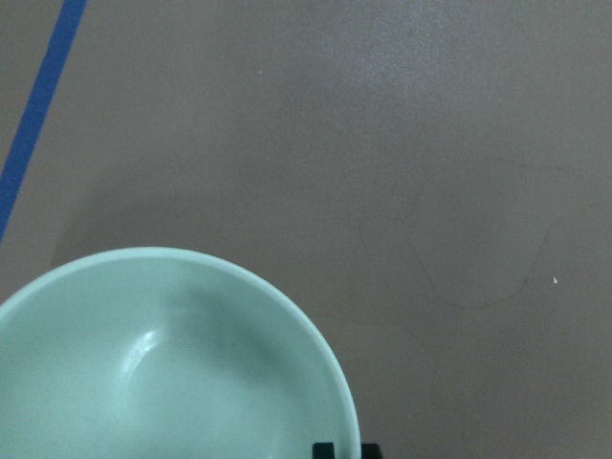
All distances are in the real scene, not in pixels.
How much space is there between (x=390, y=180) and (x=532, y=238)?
70 mm

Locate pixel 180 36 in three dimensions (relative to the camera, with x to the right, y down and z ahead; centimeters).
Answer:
(-5.7, -8.7, 20.0)

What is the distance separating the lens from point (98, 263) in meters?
0.160

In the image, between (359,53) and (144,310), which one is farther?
(359,53)

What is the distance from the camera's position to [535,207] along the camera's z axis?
7.95 inches

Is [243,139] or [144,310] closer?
[144,310]

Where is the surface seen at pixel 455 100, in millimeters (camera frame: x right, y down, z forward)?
(68, -58, 202)

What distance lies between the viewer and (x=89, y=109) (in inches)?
7.84

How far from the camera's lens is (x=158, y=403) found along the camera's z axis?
7.39 inches

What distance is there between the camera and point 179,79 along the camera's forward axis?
20.0cm

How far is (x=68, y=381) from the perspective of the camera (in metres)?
0.173

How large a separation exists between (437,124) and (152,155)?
0.427 ft

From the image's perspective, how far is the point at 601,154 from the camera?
0.203 m

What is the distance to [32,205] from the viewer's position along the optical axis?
7.80 inches

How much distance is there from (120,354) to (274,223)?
85mm

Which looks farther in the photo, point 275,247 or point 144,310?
point 275,247

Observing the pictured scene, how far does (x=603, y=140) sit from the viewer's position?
20.3 cm

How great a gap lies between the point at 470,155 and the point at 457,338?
0.084 metres

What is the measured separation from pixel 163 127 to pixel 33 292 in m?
0.087

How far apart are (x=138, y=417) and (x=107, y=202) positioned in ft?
0.309

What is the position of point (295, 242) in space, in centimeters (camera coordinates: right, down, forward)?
(-0.5, 0.7, 20.0)
